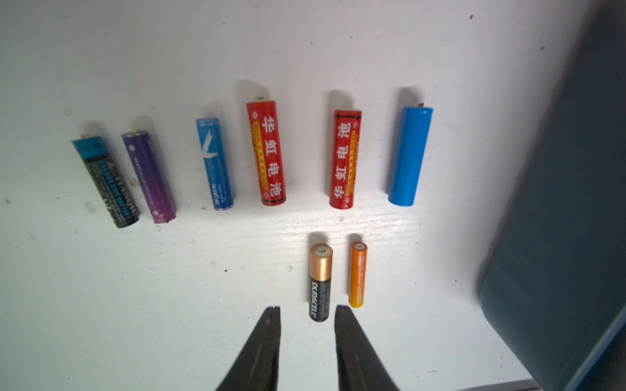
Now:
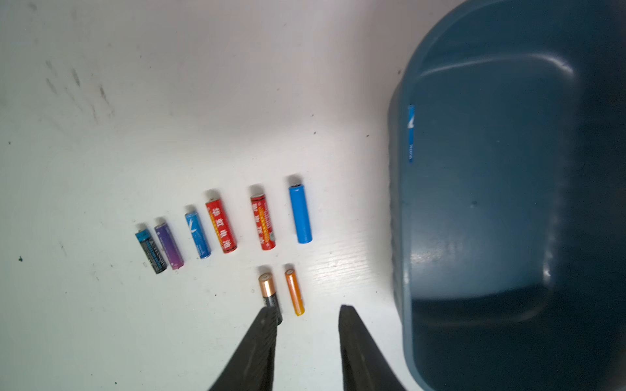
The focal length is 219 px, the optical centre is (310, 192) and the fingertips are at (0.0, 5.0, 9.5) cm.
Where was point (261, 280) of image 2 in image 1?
[315, 254]
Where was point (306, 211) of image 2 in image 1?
[422, 155]
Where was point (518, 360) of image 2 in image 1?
out of view
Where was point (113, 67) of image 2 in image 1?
out of view
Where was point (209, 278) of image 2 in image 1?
[221, 244]
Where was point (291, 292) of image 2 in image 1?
[354, 275]
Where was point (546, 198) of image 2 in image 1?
out of view
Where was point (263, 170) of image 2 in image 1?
[364, 66]
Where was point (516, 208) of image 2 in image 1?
out of view
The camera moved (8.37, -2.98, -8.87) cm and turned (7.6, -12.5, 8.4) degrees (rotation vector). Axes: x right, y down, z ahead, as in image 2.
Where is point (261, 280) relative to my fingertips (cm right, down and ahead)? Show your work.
Match in image 1: (315, 254)
Lens distortion: small
Without the rotation = (315, 254) rotated by (-7.6, 12.5, -8.4) degrees = (377, 284)
Parallax in x = 377 − 261 = 116 px
Pixels from centre = 377 − 310 = 67 px
Depth = (focal length × move right − pixels from centre × move ahead) ÷ parallax = (219 × 8.37 − 67 × (-8.87)) ÷ 116 = (1833.03 − (-594.29)) ÷ 116 = 2427.32 ÷ 116 = 20.9 cm
Right of the camera ≈ -4.7 cm
Down from the camera ≈ 7.8 cm
Offset = (right, down, depth) − fingertips = (-4.7, 7.8, 20.9) − (0.0, 5.0, 9.5) = (-4.7, 2.8, 11.4) cm
Would closing now pinch that exact spot? no
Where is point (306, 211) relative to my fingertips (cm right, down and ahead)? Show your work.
Match in image 1: (422, 155)
Lens distortion: small
Without the rotation = (422, 155) rotated by (-7.6, 12.5, -8.4) degrees = (482, 159)
Parallax in x = 482 − 306 = 176 px
Pixels from centre = 482 − 310 = 172 px
Depth = (focal length × move right − pixels from centre × move ahead) ÷ parallax = (219 × 8.37 − 172 × (-8.87)) ÷ 176 = (1833.03 − (-1525.64)) ÷ 176 = 3358.67 ÷ 176 = 19.1 cm
Right of the camera ≈ -0.3 cm
Down from the camera ≈ 1.5 cm
Offset = (right, down, depth) − fingertips = (-0.3, 1.5, 19.1) − (0.0, 5.0, 9.5) = (-0.3, -3.5, 9.6) cm
Would closing now pinch that exact spot? no
